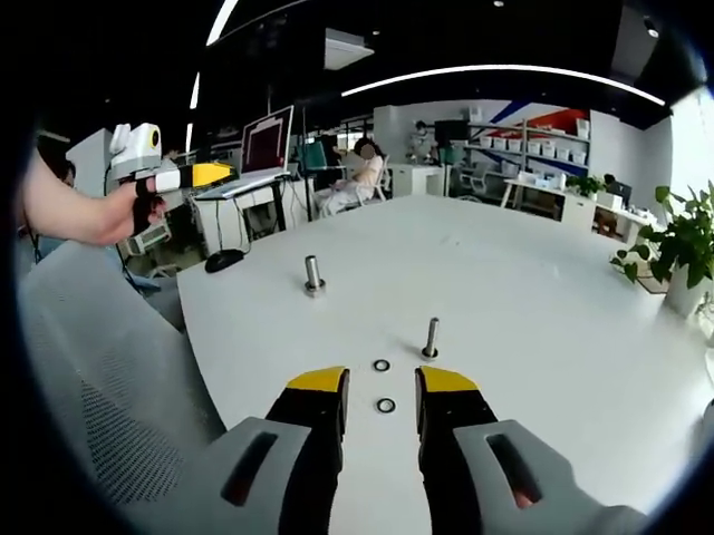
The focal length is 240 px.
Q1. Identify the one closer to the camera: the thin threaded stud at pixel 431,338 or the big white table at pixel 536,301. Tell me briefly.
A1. The thin threaded stud is in front.

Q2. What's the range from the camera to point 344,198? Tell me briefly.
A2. Maybe 214.7 cm.

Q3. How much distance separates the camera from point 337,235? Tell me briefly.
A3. 63.3 cm or so.

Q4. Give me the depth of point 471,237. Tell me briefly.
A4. The camera is 59.3 cm from point 471,237.

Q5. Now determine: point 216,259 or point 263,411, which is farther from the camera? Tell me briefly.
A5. It's point 216,259.

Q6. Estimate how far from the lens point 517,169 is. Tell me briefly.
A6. 390.0 cm, roughly.

